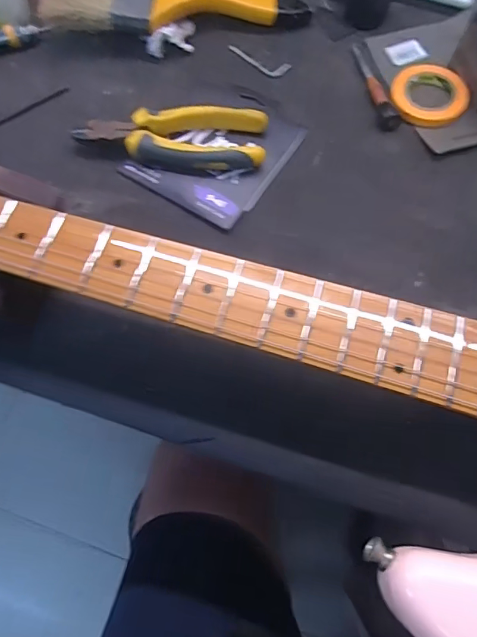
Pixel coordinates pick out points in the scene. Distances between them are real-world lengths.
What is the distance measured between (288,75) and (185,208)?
162 mm

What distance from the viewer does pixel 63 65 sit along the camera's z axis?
0.410 m

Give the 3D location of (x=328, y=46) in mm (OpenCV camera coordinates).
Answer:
(81, -245, 411)

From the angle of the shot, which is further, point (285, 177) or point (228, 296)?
point (285, 177)

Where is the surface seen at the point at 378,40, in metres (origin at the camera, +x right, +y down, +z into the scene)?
(0.127, -0.251, 0.413)

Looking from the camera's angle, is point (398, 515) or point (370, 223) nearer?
point (398, 515)

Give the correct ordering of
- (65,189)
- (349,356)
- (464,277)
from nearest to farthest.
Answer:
(349,356) < (464,277) < (65,189)

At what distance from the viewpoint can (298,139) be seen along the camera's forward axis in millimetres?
375

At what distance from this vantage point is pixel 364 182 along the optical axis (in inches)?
14.16

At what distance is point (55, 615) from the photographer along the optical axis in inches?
36.42

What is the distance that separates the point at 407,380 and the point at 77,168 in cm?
29.7

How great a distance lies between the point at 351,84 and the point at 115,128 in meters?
0.202

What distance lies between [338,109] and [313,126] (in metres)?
0.028

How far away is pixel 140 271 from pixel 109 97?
22.7 cm

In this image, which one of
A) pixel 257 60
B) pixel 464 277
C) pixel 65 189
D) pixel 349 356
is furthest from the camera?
pixel 257 60

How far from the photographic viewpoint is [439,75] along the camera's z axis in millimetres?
388

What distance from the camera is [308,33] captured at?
0.417m

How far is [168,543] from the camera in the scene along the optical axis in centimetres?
52.2

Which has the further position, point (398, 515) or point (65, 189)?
point (65, 189)

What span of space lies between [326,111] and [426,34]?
0.422 feet

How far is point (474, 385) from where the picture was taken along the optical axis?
238mm

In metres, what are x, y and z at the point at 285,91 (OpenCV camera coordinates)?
(0.041, -0.194, 0.392)

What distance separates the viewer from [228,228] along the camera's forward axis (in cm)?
34.2
